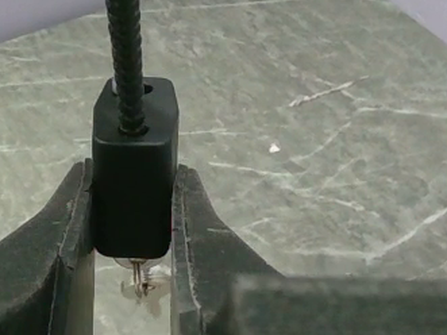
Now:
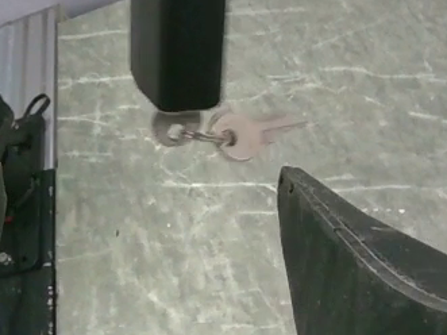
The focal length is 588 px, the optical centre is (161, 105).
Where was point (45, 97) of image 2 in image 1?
out of view
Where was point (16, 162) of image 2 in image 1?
out of view
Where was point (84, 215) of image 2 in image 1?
out of view
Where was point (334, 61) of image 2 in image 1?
hidden
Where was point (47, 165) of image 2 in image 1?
out of view
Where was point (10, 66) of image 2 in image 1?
out of view
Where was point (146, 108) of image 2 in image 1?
out of view
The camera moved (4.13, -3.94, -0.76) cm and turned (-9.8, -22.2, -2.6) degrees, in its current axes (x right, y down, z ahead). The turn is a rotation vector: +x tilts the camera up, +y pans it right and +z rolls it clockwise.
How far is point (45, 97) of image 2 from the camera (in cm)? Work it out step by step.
Match in image 1: out of view, so can't triangulate
Depth by eye ≈ 70.2 cm
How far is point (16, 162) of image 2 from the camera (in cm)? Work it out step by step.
Match in image 1: out of view, so can't triangulate
Depth by eye ≈ 61.8 cm
